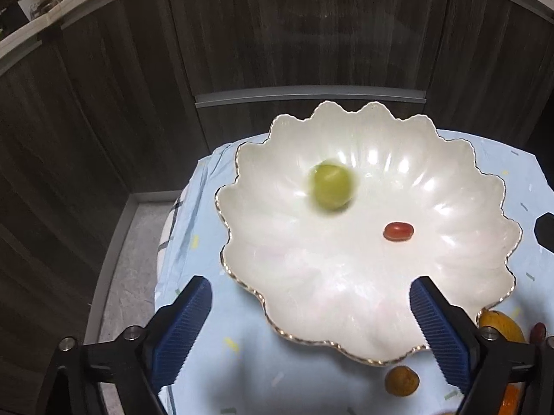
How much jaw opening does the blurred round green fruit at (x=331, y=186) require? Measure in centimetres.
4.3 centimetres.
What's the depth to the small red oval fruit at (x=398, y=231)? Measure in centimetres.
25.2 centimetres.
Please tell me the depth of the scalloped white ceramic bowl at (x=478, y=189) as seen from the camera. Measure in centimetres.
25.0 centimetres.
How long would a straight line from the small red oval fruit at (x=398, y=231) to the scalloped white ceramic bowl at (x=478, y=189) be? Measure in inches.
4.2 inches.
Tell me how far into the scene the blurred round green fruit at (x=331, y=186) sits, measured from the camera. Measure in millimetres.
255 millimetres.
